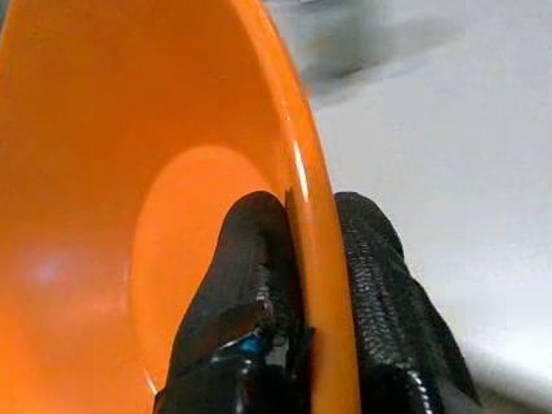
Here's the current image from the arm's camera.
Prompt: Pixel [32, 221] or pixel [167, 200]: which one is farther away from the camera?
Response: Pixel [32, 221]

Prompt: Pixel [342, 316] or pixel [120, 337]: which one is farther away from the camera?
Response: Pixel [120, 337]

Prompt: Pixel [543, 369] or pixel [23, 284]: which one is farther away from the camera?
Response: Pixel [543, 369]

Prompt: Say the depth of pixel [18, 328].
Response: 187 mm

Prompt: If you measured straight from pixel [543, 369] to pixel [23, 284] with a ruler, what would you get?
Response: 216 mm

Prompt: Estimate the true distance between pixel [18, 328] and pixel [167, 200].
Response: 82 mm

Prompt: Any idea how far pixel [342, 316] is from pixel [32, 221]?
Response: 152 mm

